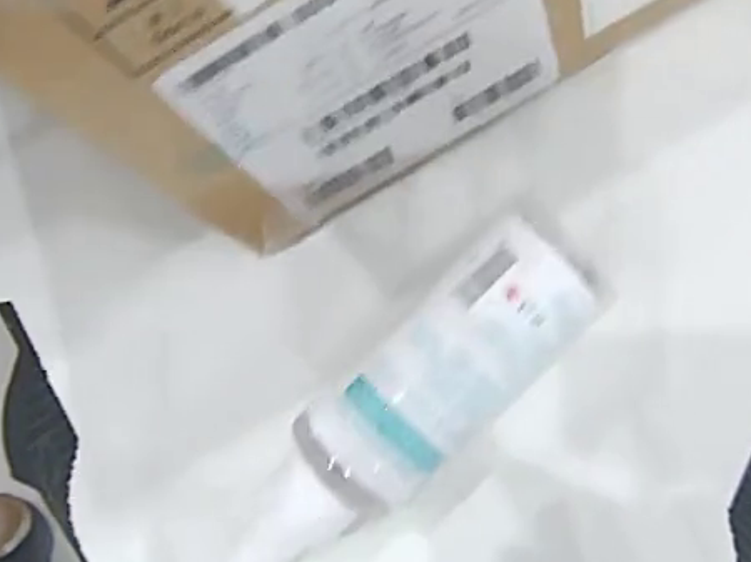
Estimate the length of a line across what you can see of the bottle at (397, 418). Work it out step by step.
Actual span ≈ 3.5 cm
Opposite edges: (355, 374), (441, 464)
Span in pixels = sqrt((441 - 355)^2 + (464 - 374)^2) = 124 px
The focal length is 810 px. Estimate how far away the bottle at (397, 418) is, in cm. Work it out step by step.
Depth = focal length * actual span / span in pixels = 810 * 3.5 / 124 = 22.9 cm
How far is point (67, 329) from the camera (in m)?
0.30
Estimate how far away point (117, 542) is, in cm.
26.5
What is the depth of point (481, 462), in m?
0.24
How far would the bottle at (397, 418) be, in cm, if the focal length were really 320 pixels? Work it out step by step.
Depth = focal length * actual span / span in pixels = 320 * 3.5 / 124 = 9.0 cm
